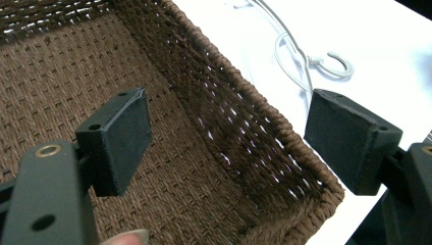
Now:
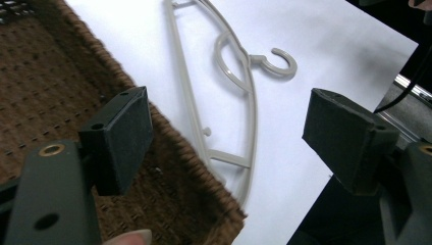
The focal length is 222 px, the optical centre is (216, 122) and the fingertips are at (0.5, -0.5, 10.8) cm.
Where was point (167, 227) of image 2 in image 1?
[232, 208]
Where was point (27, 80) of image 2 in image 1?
[109, 67]
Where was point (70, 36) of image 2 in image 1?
[162, 26]
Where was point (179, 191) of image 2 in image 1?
[250, 174]
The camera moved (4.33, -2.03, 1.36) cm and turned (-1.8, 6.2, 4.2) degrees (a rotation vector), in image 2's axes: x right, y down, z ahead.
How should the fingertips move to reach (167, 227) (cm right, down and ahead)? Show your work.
Match in image 1: (232, 208)
Lens distortion: small
With the camera's turn undone = (232, 208) rotated by (1.8, -6.2, -4.2) degrees = (214, 199)
Shift in x = 214 - 167 = 47 px
Pixels from centre = 214 - 216 = -2 px
Depth = (focal length × move right - pixels from centre × move ahead) / shift = (222 × 4.33 - (-2) × 1.36) / 47 = (961.26 - (-2.72)) / 47 = 963.98 / 47 = 20.5 cm
Right of the camera = (x - centre x) × depth / focal length = (167 - 216) × 20.5 / 222 = -4.5 cm
Down from the camera = (y - centre y) × depth / focal length = (227 - 122) × 20.5 / 222 = 9.7 cm
Offset = (right, down, depth) - fingertips = (-4.5, 9.7, 20.5) - (0.5, -0.5, 10.8) = (-5.0, 10.2, 9.7) cm
Would the fingertips close on that exact spot? no
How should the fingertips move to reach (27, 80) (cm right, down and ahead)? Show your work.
Match in image 1: (109, 67)
Lens distortion: small
With the camera's turn undone = (109, 67) rotated by (1.8, -6.2, -4.2) degrees = (72, 65)
Shift in x = 72 - 27 = 45 px
Pixels from centre = 72 - 216 = -144 px
Depth = (focal length × move right - pixels from centre × move ahead) / shift = (222 × 4.33 - (-144) × 1.36) / 45 = (961.26 - (-195.84)) / 45 = 1157.1 / 45 = 25.7 cm
Right of the camera ≈ -22.1 cm
Down from the camera ≈ -5.0 cm
Offset = (right, down, depth) - fingertips = (-22.1, -5.0, 25.7) - (0.5, -0.5, 10.8) = (-22.6, -4.5, 14.9) cm
Would the fingertips close on that exact spot? no
